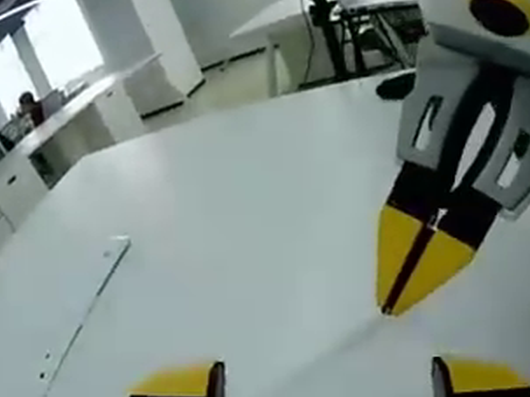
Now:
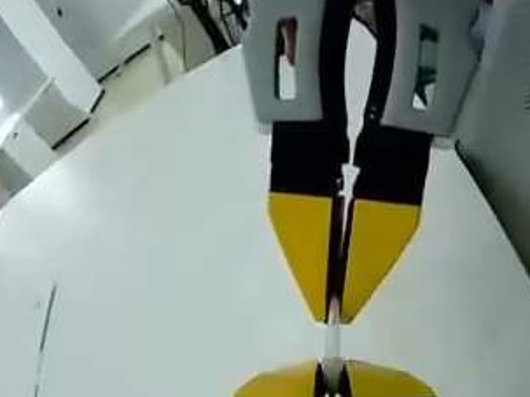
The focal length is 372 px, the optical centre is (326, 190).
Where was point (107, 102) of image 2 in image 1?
[206, 91]
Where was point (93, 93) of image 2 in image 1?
[194, 79]
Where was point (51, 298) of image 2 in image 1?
[123, 252]
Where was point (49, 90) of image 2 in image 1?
[153, 63]
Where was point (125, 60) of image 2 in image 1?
[232, 57]
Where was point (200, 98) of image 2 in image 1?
[317, 118]
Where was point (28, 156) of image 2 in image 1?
[117, 118]
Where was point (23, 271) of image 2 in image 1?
[95, 219]
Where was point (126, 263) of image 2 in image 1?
[213, 244]
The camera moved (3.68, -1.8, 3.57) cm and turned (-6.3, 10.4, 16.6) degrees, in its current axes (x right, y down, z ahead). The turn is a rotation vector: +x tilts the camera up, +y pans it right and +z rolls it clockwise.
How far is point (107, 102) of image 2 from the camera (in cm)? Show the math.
Same point in image 1: (206, 91)
Lens distortion: too large to triangulate
Depth by eye ~ 355.6 cm
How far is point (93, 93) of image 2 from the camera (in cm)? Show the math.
Same point in image 1: (194, 79)
Lens distortion: too large to triangulate
Depth by eye ~ 368.9 cm
